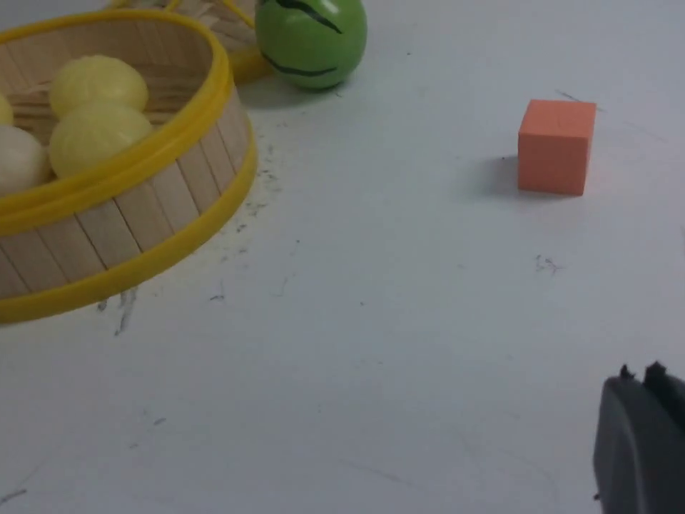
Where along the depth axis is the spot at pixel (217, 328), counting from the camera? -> Approximately 12.3 inches.
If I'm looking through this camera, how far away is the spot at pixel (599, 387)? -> Approximately 9.8 inches.
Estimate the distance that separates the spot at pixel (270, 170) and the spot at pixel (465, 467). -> Approximately 9.1 inches.
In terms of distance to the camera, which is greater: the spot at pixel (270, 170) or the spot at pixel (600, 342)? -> The spot at pixel (270, 170).
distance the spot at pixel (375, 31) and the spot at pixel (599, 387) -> Approximately 14.4 inches.
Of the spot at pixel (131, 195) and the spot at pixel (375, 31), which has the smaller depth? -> The spot at pixel (131, 195).
